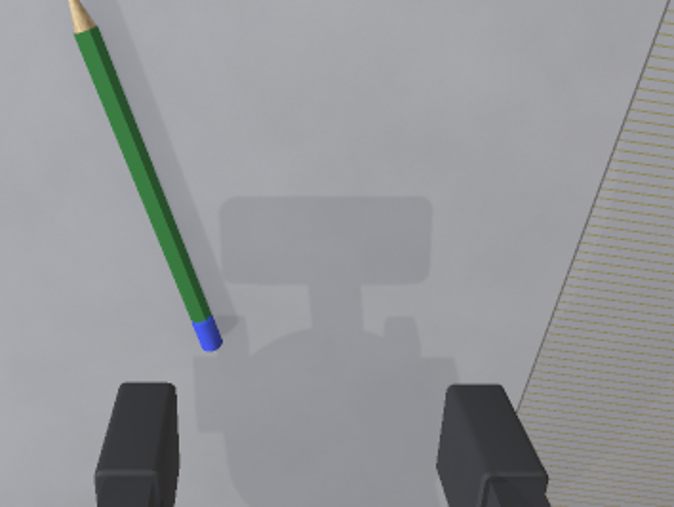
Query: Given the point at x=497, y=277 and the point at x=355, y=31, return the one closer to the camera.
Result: From the camera's viewpoint, the closer of the point at x=497, y=277 and the point at x=355, y=31 is the point at x=355, y=31.
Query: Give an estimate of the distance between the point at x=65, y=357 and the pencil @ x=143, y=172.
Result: The distance of the point at x=65, y=357 from the pencil @ x=143, y=172 is about 9.4 cm.
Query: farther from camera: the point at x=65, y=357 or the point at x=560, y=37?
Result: Checking the point at x=65, y=357 against the point at x=560, y=37, the farther from the camera turns out to be the point at x=65, y=357.
